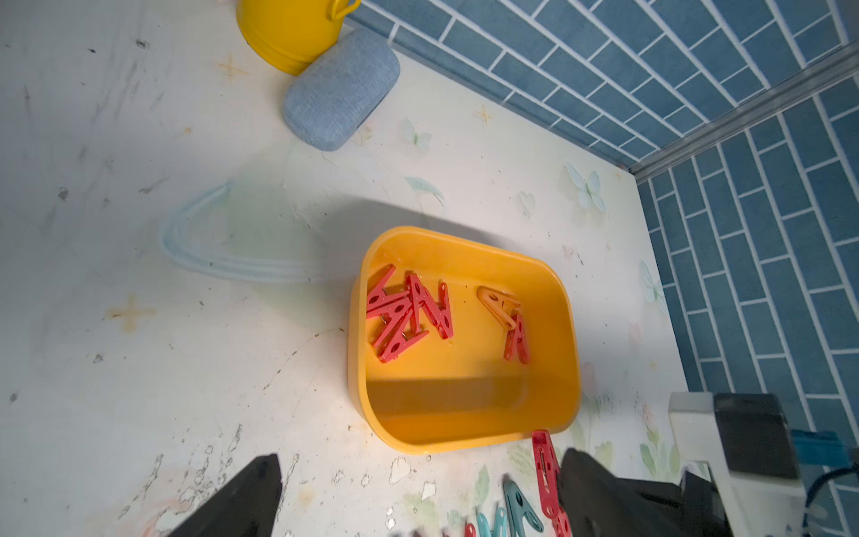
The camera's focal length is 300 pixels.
In the wrist camera image, the vertical offset of the teal clothespin @ column 520, row 509 from the gripper's pointing line is 242 mm down.
Distance from the fingertips to the red clothespin @ column 541, row 441: 210 mm.
The left-right offset of the teal clothespin @ column 520, row 509 with respect to the end effector is 102 mm right.
